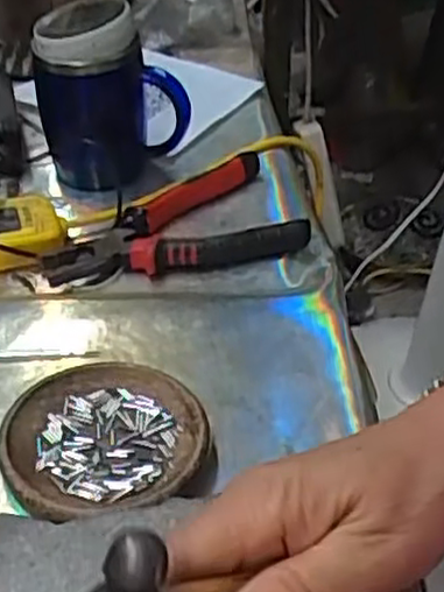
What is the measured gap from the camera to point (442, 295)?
1096 mm

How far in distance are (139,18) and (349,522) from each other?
2.465ft

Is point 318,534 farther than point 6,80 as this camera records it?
No

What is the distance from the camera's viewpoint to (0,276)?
1.954 feet

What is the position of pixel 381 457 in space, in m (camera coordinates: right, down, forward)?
(0.054, 0.054, 0.277)

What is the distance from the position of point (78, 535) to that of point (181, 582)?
4.64 inches

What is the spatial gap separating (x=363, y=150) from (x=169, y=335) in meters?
1.257

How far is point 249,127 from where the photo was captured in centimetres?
79.0

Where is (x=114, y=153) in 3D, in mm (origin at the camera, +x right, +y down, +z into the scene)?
(-85, -113, 658)

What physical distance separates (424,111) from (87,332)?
122.5 cm

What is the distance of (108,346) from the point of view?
523 mm

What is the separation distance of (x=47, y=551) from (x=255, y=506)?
0.426 feet

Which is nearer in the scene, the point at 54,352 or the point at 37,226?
the point at 54,352

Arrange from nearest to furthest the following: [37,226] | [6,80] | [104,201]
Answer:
[37,226] → [104,201] → [6,80]

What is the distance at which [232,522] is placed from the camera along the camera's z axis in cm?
26.0

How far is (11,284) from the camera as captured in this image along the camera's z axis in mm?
591

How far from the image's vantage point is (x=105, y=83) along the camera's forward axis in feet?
2.132

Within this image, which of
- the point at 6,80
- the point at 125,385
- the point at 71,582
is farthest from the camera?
the point at 6,80

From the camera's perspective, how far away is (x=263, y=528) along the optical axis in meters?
0.258

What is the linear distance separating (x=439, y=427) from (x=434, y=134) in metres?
1.445

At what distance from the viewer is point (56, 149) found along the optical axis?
66.3cm

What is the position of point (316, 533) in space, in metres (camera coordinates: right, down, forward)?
(0.031, 0.077, 0.263)

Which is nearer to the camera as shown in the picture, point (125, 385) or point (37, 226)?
point (125, 385)
